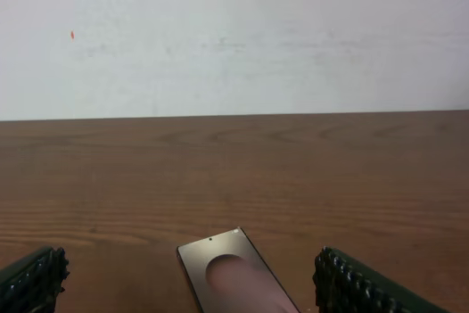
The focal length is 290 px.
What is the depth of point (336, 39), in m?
0.550
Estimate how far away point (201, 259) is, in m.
0.287
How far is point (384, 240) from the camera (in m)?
0.315
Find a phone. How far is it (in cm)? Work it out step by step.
Position in the image: (239, 293)
Edge pixels: (197, 301), (270, 271)
Size in the image = √((270 − 197)² + (301 − 271)²) = 79 px
Real size ≈ 7.4 cm
Distance = focal length × real size ÷ size in the image = 290 × 7.4 ÷ 79 = 27.2 cm
